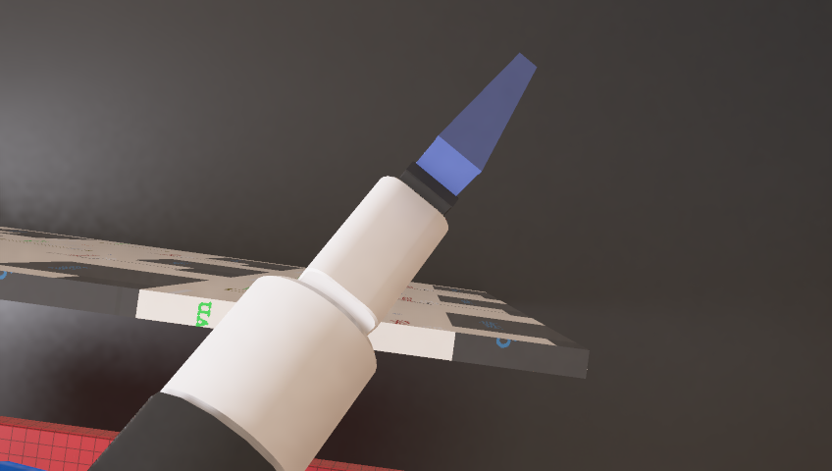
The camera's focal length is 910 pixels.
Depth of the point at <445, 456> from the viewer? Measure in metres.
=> 1.59m
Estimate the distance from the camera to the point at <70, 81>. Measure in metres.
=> 1.60m
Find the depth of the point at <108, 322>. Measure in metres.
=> 1.59m
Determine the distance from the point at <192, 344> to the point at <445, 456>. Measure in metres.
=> 0.48m
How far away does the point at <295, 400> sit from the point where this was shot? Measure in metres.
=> 0.33m
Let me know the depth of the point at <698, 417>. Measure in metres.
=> 1.59m
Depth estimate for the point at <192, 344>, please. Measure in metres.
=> 1.59m
